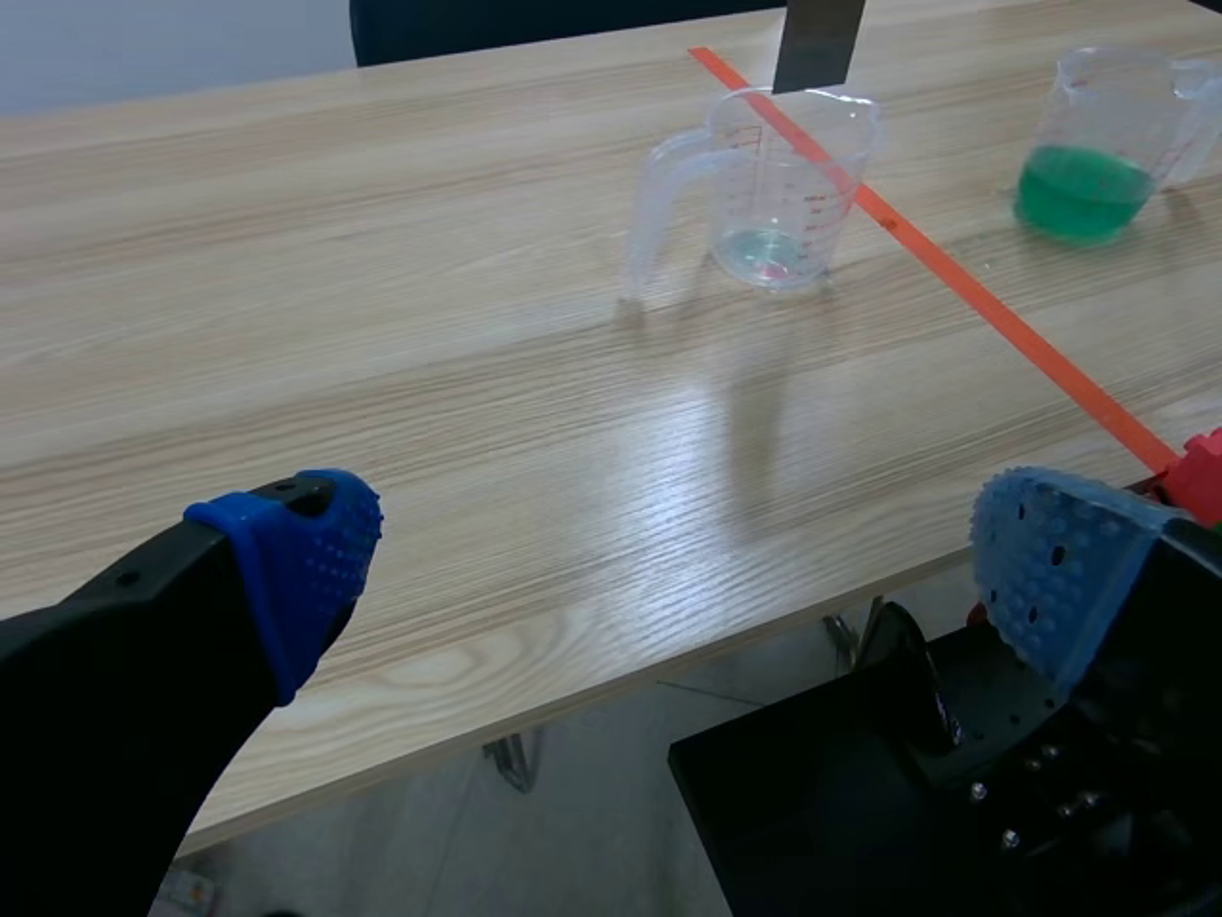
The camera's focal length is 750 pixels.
Prompt: Between the green-liquid cup at (1079, 195) and the strip at (1051, 362), what's the distance in meters? No need to be exact. Use a full sentence.
Response: The 3D distance between the green-liquid cup at (1079, 195) and the strip at (1051, 362) comes to 0.14 m.

Prompt: Tell me how wide the green-liquid cup at (1079, 195) is. (Unit: meters) No need to be exact. Use a full sentence.
Response: The green-liquid cup at (1079, 195) is roughly 0.07 m across.

